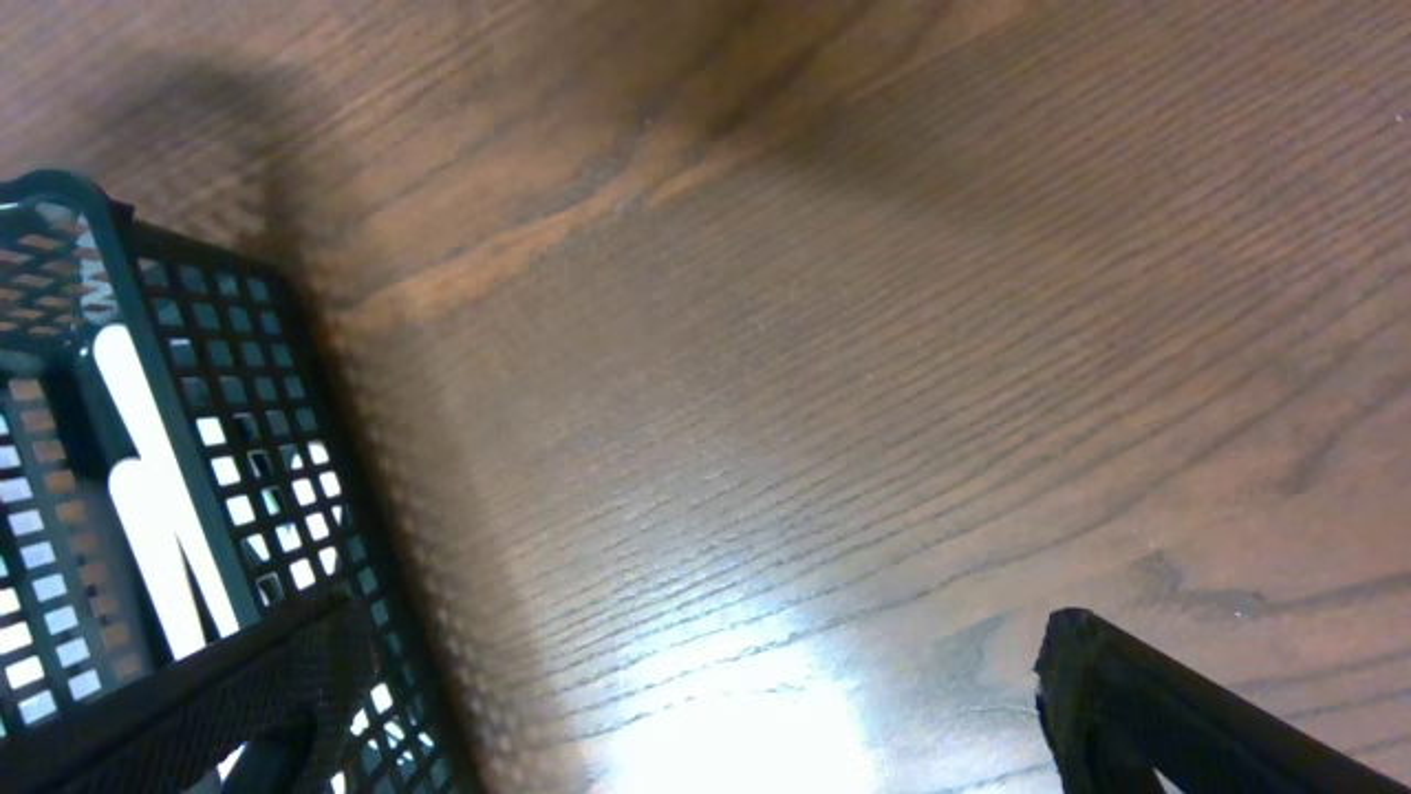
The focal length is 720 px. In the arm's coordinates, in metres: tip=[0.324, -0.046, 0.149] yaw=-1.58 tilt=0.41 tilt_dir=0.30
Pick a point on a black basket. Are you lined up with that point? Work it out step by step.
Black basket: pixel (248, 329)
Where the gripper would land: (760, 478)
Gap right in the image ≈ -0.170 m
Gap up in the image ≈ 0.050 m
Image right, in the arm's axes = (cos(yaw), sin(yaw)) = (cos(-1.58), sin(-1.58)) = (-0.009, -1.000)
Image up, in the arm's axes = (-sin(yaw), cos(yaw)) = (1.000, -0.009)
Move = gap right * image right + gap up * image up = -0.170 * (-0.009, -1.000) + 0.050 * (1.000, -0.009) = (0.052, 0.170) m
Target = tip + move = (0.324, -0.046) + (0.052, 0.170) = (0.376, 0.124) m
Distance to move = sqrt(0.052^2 + 0.170^2) = 0.178 m
Lined up (within 0.02 m)? 0.178 >= 0.02, so no
